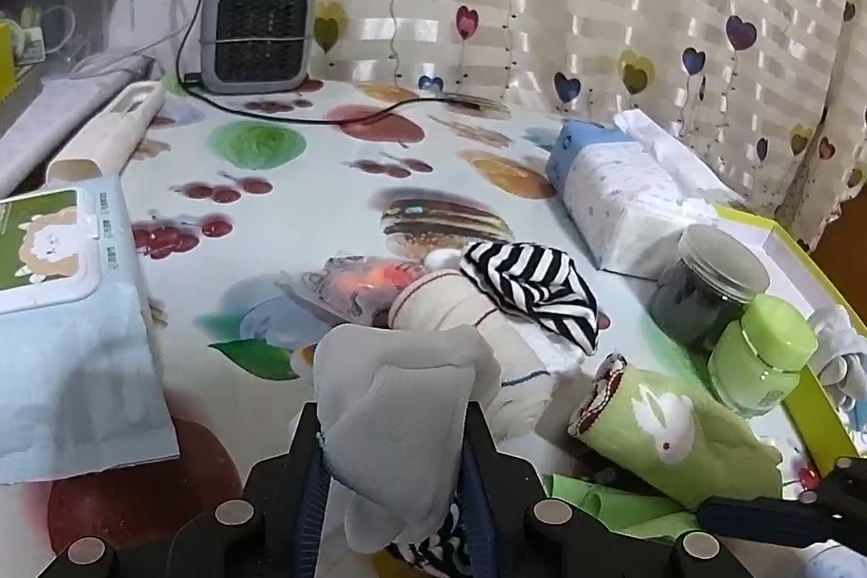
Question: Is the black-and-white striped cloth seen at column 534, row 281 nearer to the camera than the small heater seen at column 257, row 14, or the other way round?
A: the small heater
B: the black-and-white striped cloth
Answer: B

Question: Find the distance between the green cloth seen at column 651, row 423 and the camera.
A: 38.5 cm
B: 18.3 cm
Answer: B

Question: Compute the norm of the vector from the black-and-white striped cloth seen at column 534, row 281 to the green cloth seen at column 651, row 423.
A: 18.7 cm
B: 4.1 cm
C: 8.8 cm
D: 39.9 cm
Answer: C

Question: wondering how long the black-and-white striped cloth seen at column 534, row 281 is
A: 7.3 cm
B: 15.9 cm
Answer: A

